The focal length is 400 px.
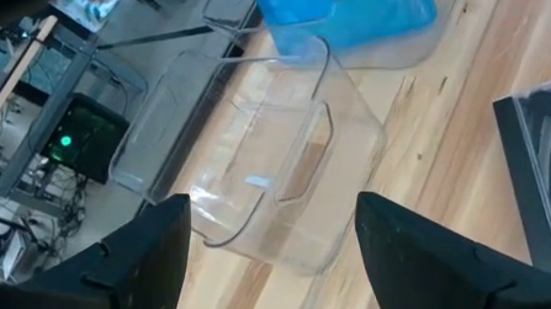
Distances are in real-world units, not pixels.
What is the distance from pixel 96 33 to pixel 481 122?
3844mm

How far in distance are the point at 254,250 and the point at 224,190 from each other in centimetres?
19.6

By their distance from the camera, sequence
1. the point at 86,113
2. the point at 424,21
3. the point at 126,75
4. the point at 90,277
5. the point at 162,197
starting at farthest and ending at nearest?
the point at 126,75 → the point at 86,113 → the point at 162,197 → the point at 424,21 → the point at 90,277

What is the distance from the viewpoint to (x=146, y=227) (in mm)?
81

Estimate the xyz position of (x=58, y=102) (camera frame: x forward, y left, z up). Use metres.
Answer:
(2.581, 1.478, 0.352)

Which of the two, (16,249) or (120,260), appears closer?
(120,260)

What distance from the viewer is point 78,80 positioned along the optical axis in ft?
9.10

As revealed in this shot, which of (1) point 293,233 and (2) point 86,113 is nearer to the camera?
(1) point 293,233

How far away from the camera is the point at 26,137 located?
255.8 centimetres

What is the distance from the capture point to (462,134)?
0.31 meters

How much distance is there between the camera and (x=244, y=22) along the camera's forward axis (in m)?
0.57

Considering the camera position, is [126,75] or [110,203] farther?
[126,75]

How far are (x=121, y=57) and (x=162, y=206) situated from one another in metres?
3.82

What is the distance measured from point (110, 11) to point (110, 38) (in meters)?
0.30

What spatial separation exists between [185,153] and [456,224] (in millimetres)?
371

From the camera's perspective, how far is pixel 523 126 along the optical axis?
282 millimetres

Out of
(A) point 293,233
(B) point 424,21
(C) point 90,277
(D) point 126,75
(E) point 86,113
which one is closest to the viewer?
(C) point 90,277

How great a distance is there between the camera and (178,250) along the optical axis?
0.09 m

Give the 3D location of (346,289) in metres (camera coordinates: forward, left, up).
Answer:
(0.311, -0.053, -0.103)

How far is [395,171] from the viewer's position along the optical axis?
0.34m

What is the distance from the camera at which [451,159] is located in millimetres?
309

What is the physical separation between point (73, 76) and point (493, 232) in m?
3.00

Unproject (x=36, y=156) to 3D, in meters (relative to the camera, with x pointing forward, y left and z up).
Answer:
(2.606, 1.649, -0.018)
